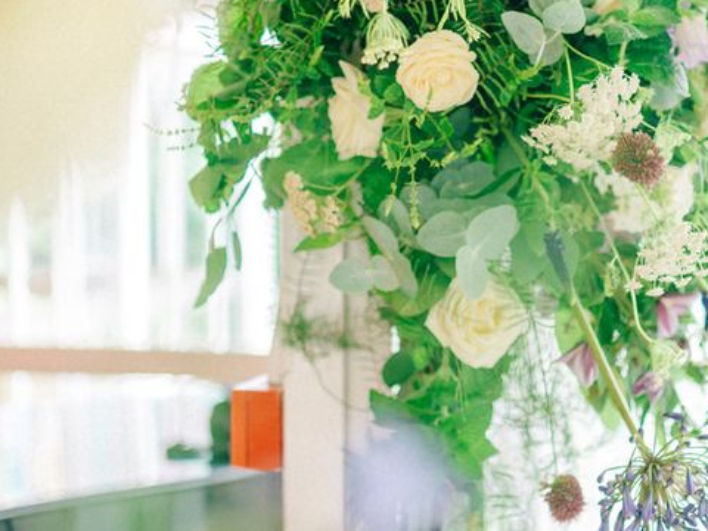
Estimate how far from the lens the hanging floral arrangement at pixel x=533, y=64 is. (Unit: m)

1.38 m.

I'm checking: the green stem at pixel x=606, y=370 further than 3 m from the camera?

No.

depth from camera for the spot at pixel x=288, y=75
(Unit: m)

1.44 m.

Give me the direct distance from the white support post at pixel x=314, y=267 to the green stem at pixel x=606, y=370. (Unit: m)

0.33 m.

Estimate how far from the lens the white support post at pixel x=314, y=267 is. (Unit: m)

1.63 m.

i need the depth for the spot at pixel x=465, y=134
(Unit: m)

1.45 m.

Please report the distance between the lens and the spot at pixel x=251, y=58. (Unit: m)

1.44 m.

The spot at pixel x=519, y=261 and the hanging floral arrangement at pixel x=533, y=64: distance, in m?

0.16 m.

